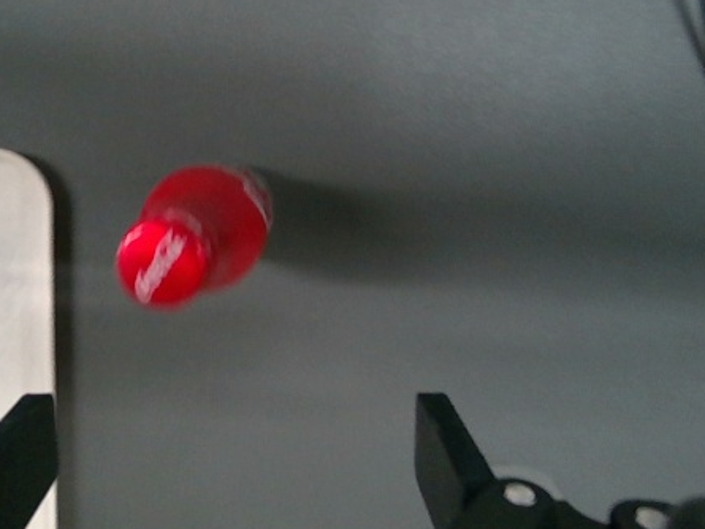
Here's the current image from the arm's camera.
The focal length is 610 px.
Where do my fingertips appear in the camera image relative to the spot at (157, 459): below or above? In the camera image, the fingertips are above the spot at (157, 459).
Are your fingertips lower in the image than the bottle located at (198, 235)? Yes.
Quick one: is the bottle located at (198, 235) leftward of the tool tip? yes
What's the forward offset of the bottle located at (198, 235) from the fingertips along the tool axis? 48 millimeters ahead.
